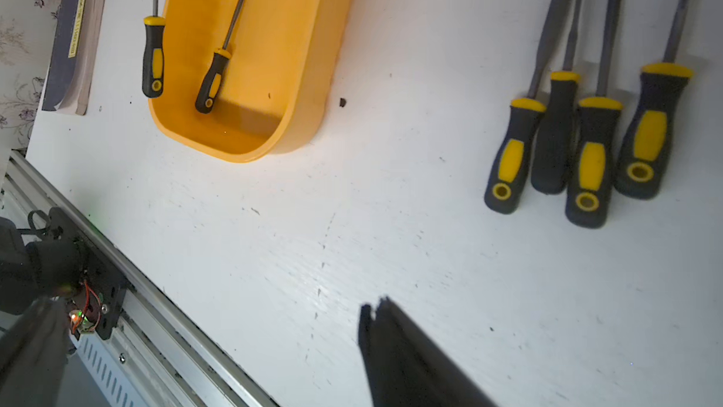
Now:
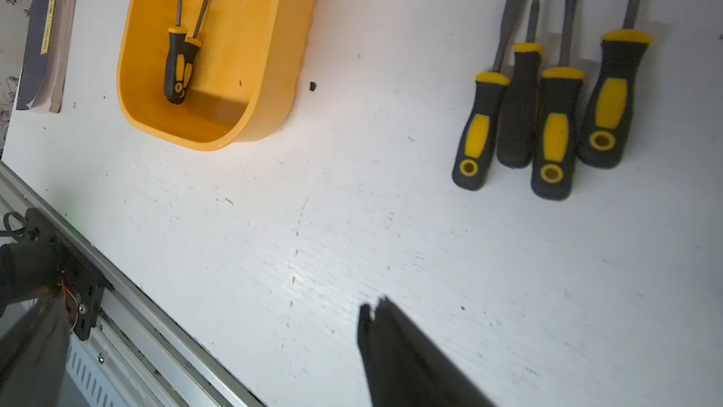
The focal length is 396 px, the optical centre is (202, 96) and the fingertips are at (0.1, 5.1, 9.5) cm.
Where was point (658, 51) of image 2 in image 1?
[698, 85]
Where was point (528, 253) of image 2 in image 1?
[560, 279]
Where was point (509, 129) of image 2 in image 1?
[544, 155]
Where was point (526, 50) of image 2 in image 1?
[563, 78]
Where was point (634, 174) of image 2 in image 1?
[671, 205]
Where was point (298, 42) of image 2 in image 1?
[330, 58]
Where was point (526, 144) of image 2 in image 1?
[561, 171]
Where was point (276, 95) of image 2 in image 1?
[307, 110]
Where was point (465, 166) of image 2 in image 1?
[498, 190]
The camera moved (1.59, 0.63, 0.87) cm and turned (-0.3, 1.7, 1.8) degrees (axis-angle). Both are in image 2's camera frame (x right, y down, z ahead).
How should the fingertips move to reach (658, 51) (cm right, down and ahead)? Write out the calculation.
Same point in image 1: (698, 85)
Lens distortion: small, but non-square pixels can throw off triangulation
Depth ~ 18.4 cm
Right of the camera = (x - centre x) * depth / focal length = (658 - 202) * 18.4 / 396 = 21.2 cm
Down from the camera = (y - centre y) * depth / focal length = (51 - 96) * 18.4 / 396 = -2.1 cm
From the fingertips = (right, down, depth) - fingertips = (21.2, -2.1, 18.4) - (0.1, 5.1, 9.5) = (21.1, -7.2, 8.9) cm
Between the fingers? no
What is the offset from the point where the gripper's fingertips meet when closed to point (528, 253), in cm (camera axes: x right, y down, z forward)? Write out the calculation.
Same point in image 1: (560, 279)
Lens distortion: small
Without the rotation = (560, 279) rotated by (0.3, -1.7, -1.8) degrees = (544, 261)
Disparity in x = 544 - 528 = 16 px
Pixels from centre = 544 - 202 = 342 px
Depth = (focal length * move right - pixels from centre * move ahead) / disparity = (396 * 1.59 - 342 * 0.87) / 16 = (629.64 - 297.54) / 16 = 332.1 / 16 = 20.8 cm
Right of the camera ~ 17.2 cm
Down from the camera ~ 7.7 cm
From the fingertips = (right, down, depth) - fingertips = (17.2, 7.7, 20.8) - (0.1, 5.1, 9.5) = (17.1, 2.6, 11.3) cm
Between the fingers? no
